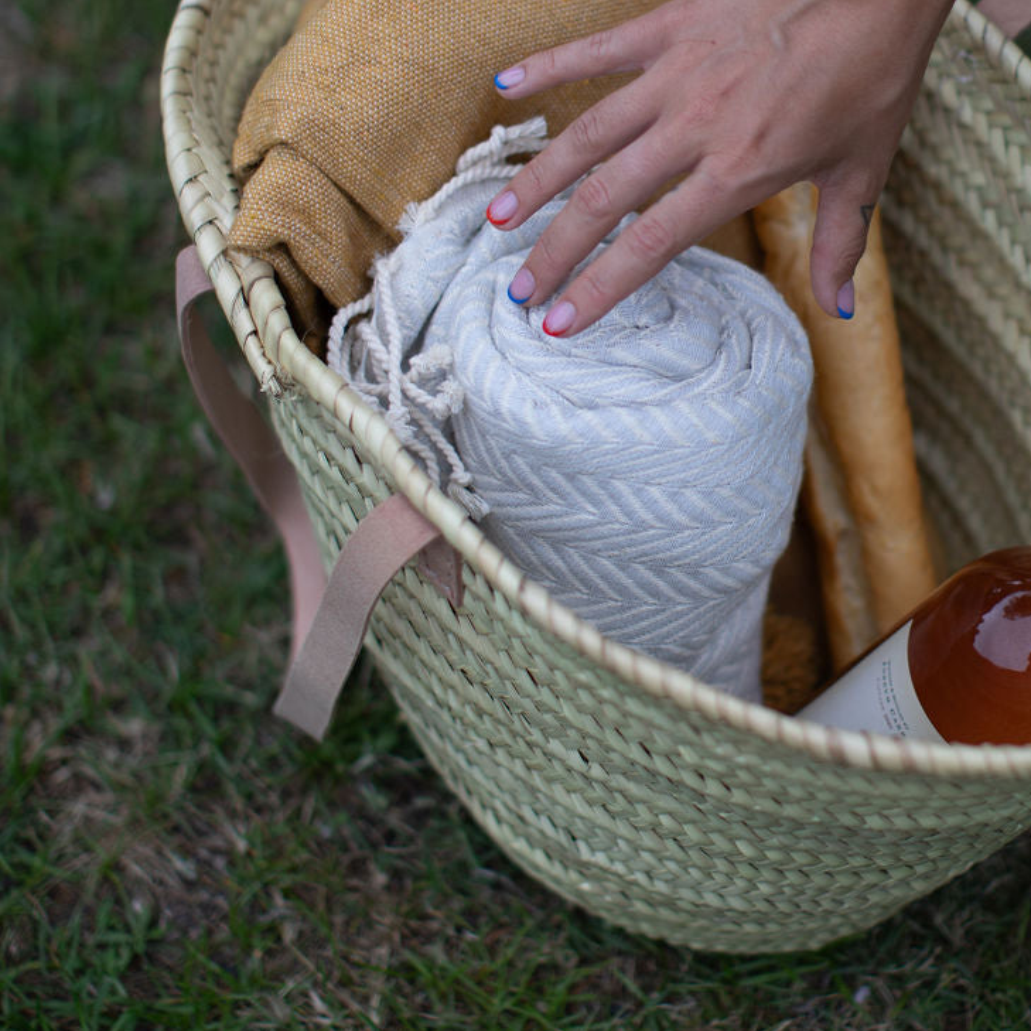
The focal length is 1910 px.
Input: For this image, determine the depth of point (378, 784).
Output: That's 32.0 in.
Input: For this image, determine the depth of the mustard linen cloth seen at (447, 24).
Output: That's 26.6 in.
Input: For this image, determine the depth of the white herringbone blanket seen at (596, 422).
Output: That's 23.8 in.
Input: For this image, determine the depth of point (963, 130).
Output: That's 30.7 in.
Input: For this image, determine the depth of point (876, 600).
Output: That's 31.1 in.
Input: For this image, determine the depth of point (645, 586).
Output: That's 24.9 in.
